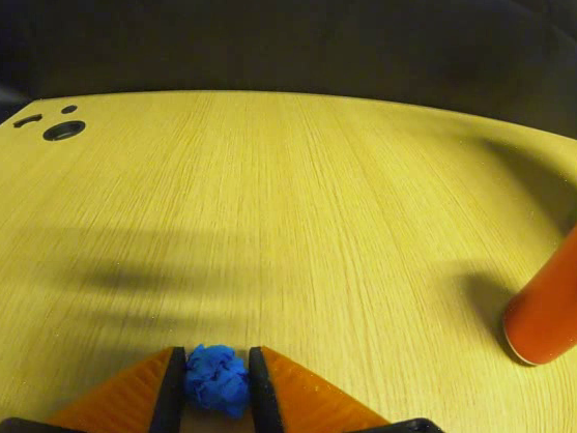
the spot at pixel (326, 79) or the spot at pixel (4, 277) in front = the spot at pixel (4, 277)
distance camera to the spot at pixel (64, 272) = 16 cm
the spot at pixel (176, 384)–the spot at pixel (159, 106) distance = 36 cm
